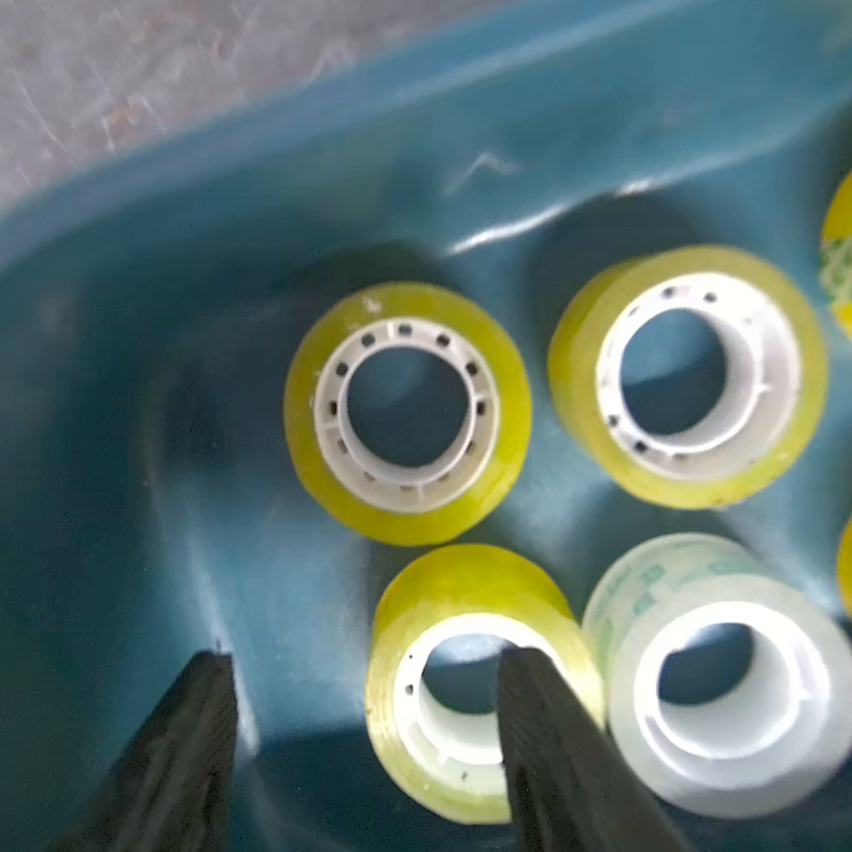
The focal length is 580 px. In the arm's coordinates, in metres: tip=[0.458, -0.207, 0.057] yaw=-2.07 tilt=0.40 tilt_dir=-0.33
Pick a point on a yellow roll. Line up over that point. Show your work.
Yellow roll: at (419, 756)
Going straight down, the gripper lands at: (367, 577)
Gap right in the picture ≈ 0.011 m
Gap up in the picture ≈ -0.029 m
Picture right, in the arm's axes = (cos(yaw), sin(yaw)) = (cos(-2.07), sin(-2.07)) = (-0.479, -0.878)
Picture up, in the arm's axes = (-sin(yaw), cos(yaw)) = (0.878, -0.479)
Move = gap right * picture right + gap up * picture up = 0.011 * (-0.479, -0.878) + (-0.029) * (0.878, -0.479) = (-0.031, 0.004) m
Goal = tip + move = (0.458, -0.207) + (-0.031, 0.004) = (0.427, -0.203) m
Length of the move = sqrt((-0.031)^2 + 0.004^2) = 0.031 m
Already lined up (within 0.02 m)? 0.031 >= 0.02, so no
